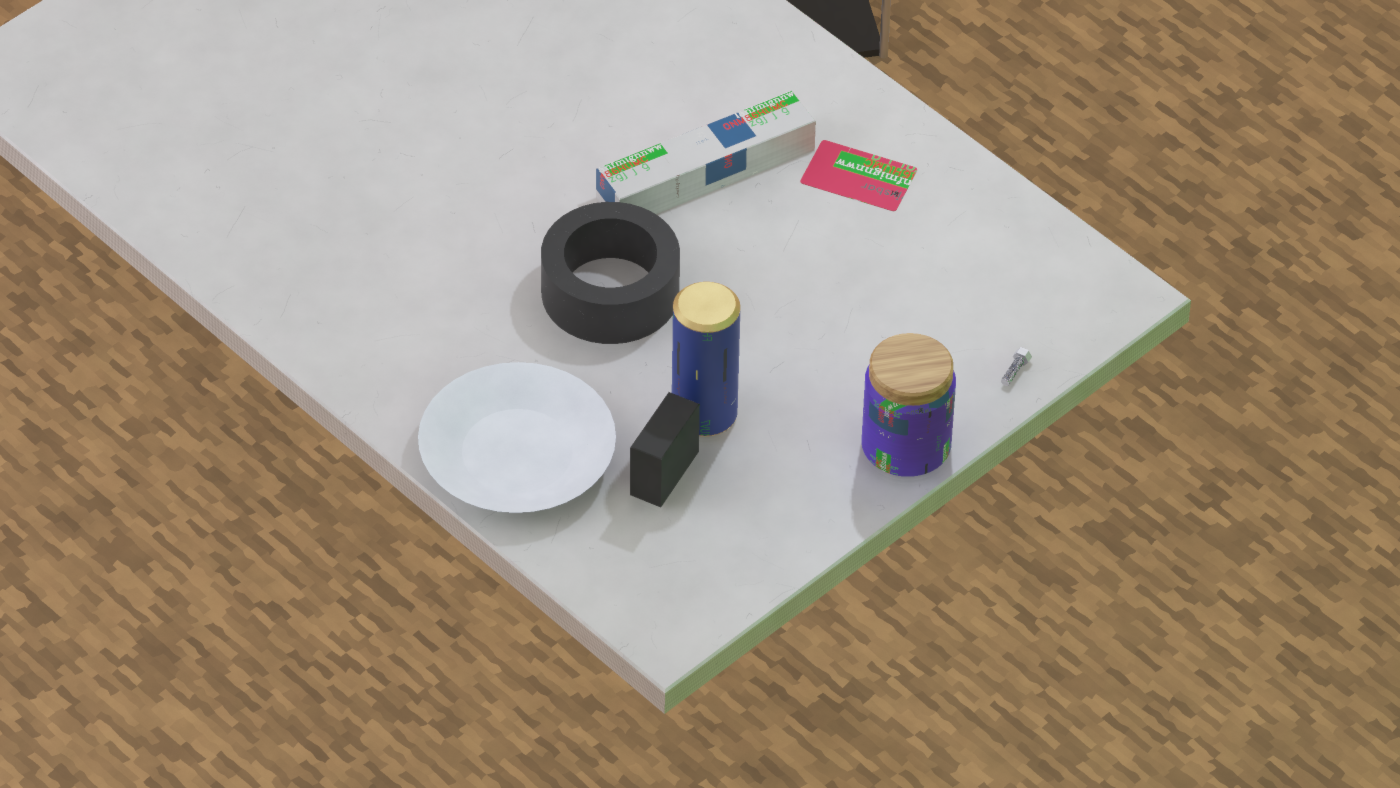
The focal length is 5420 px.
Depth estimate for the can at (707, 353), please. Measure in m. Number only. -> 4.25
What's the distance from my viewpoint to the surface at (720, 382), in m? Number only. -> 4.28
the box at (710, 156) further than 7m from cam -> Nope.
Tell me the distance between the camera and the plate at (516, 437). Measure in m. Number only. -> 4.32
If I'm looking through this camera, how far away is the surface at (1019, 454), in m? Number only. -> 5.41
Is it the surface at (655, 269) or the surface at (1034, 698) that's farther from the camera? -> surface at (1034, 698)
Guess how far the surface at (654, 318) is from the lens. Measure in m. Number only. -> 4.39
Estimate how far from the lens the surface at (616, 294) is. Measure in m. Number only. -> 4.37
